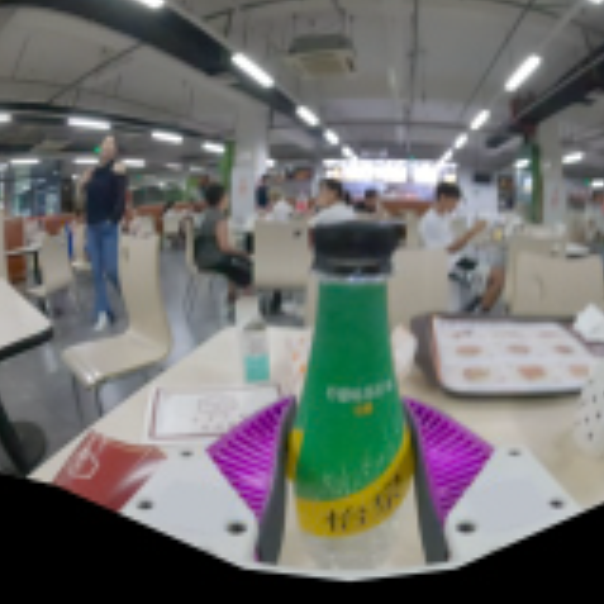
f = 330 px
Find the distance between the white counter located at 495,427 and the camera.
Approximately 29.1 centimetres.
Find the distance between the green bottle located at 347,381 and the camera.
Approximately 9.8 centimetres.
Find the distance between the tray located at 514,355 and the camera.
Approximately 42.4 centimetres.
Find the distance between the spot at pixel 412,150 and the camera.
Approximately 671.2 centimetres.
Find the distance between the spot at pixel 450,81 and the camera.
Approximately 446.8 centimetres.
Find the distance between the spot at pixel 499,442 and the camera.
Approximately 26.6 centimetres.
